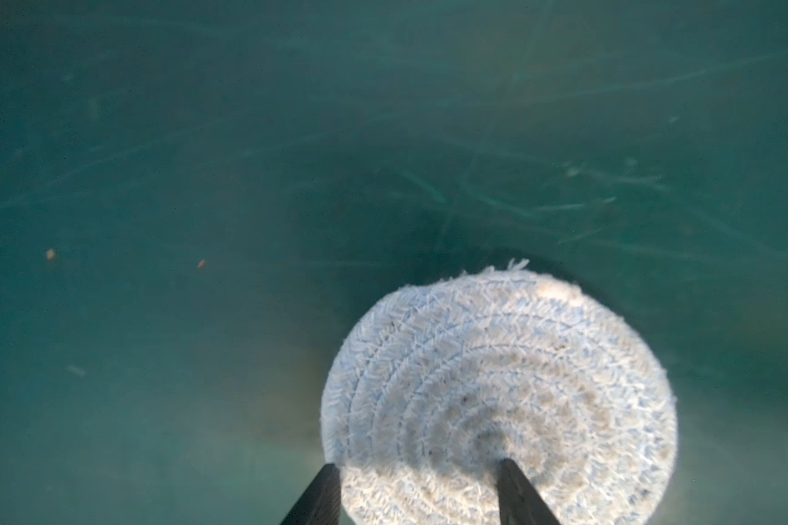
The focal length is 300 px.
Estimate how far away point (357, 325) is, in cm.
9.3
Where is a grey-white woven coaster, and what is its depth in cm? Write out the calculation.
Pixel: (490, 365)
Edges: (322, 403), (675, 403)
Size in pixels = 675 - 322 = 353 px
True size ≈ 10.7 cm
Depth = focal length * true size / size in pixels = 300 * 10.7 / 353 = 9.1 cm
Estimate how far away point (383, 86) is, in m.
0.081
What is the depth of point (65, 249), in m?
0.095
